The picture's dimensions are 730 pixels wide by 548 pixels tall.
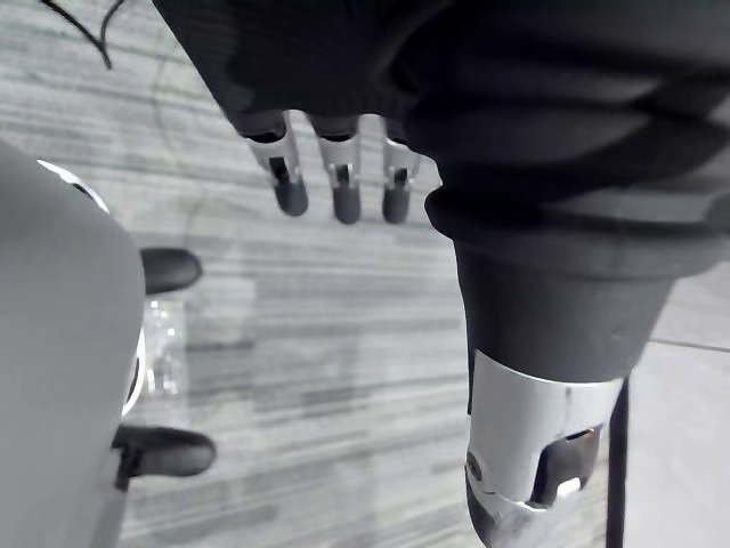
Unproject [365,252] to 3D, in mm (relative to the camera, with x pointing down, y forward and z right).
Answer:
(-68, 698, -20)

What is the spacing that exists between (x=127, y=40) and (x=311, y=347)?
0.572 metres

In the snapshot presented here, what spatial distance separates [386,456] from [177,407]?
41.6 centimetres

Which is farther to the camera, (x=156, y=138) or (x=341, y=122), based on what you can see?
(x=156, y=138)

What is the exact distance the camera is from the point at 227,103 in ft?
0.322

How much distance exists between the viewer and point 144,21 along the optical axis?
1.736 ft

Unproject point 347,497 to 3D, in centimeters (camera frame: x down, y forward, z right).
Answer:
(42.0, 68.7, -5.7)

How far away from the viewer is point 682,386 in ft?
2.913

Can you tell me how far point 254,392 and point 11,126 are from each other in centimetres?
52.1

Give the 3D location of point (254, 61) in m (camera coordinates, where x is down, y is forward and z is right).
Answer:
(-0.051, 0.077, -0.027)

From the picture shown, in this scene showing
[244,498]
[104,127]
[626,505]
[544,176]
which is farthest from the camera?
[626,505]

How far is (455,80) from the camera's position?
5.4 centimetres

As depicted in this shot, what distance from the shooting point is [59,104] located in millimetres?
487

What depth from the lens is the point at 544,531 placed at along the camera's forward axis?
0.096 meters

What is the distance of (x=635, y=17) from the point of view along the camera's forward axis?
3.9 centimetres

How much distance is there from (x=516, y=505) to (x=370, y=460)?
704 millimetres

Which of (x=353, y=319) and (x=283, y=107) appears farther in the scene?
(x=353, y=319)

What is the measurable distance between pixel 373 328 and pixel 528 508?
2.075 feet

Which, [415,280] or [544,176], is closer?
[544,176]

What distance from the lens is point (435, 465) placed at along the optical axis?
78.5 cm

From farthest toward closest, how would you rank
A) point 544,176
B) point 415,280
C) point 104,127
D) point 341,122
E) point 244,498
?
point 415,280, point 244,498, point 104,127, point 341,122, point 544,176

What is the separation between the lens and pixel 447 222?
0.064m
